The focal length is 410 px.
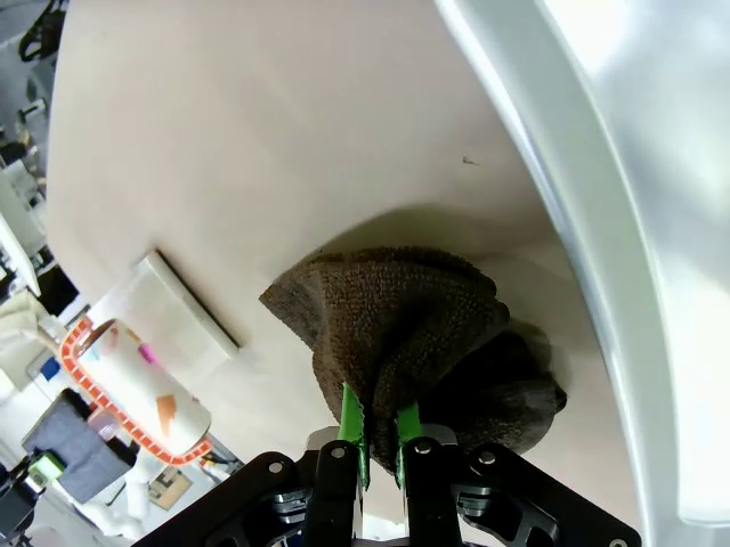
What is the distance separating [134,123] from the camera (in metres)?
0.210

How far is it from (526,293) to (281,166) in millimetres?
113

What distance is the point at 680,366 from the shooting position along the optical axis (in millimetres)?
120

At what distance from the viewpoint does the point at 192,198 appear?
22.6 cm

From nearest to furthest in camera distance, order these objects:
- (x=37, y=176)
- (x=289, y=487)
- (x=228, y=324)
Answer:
(x=289, y=487)
(x=228, y=324)
(x=37, y=176)

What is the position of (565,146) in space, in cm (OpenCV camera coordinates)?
(4.8, -3.2, 8.6)

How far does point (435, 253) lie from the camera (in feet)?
0.485

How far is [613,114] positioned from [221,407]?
0.553 metres

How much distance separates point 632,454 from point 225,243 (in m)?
0.234

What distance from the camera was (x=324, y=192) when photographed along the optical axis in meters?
0.167

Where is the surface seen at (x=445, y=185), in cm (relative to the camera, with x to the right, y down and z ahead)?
(2.8, -3.3, 13.6)

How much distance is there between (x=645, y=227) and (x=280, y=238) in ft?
0.533

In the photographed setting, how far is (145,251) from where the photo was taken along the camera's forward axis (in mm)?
318

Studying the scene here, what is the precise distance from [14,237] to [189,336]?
1304 millimetres

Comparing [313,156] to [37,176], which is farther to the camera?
[37,176]

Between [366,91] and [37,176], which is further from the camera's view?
[37,176]

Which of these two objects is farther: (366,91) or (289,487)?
(366,91)

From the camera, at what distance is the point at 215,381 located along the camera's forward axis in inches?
17.65

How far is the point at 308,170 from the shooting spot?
0.164 meters

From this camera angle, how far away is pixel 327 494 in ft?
0.270

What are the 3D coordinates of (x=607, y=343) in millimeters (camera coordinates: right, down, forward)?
(71, 17, 105)

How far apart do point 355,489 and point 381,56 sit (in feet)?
0.398

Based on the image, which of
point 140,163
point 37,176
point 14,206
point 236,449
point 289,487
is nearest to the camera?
point 289,487
